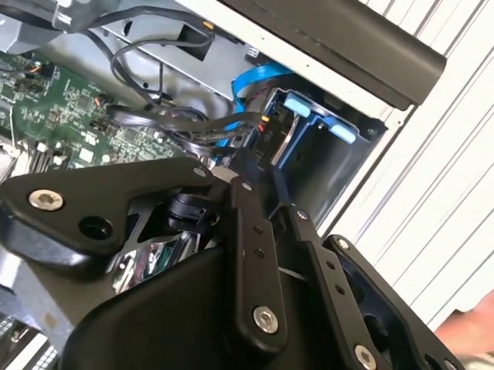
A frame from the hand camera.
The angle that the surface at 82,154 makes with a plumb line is 86 deg.
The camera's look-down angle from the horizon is 70 deg.
